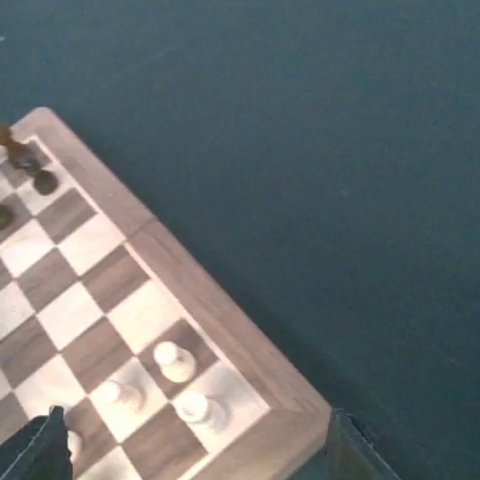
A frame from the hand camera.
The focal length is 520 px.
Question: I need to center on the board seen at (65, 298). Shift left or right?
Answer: left

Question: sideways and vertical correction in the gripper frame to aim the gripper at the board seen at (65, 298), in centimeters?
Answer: 7.0 to the left, then 6.9 down

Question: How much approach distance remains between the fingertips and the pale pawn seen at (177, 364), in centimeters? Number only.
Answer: 11.8

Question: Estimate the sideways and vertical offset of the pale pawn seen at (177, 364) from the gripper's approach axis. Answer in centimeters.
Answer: 0.7 to the left, then 7.1 down

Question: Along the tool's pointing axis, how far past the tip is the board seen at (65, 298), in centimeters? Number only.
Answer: 17.4

